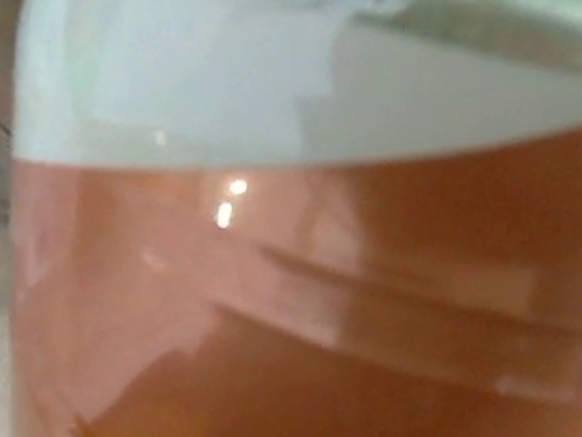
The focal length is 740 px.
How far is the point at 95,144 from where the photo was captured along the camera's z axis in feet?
0.295

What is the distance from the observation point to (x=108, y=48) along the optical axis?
0.091m

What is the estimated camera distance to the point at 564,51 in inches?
4.04

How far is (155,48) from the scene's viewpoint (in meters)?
0.091

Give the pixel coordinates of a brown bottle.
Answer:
(385, 420)
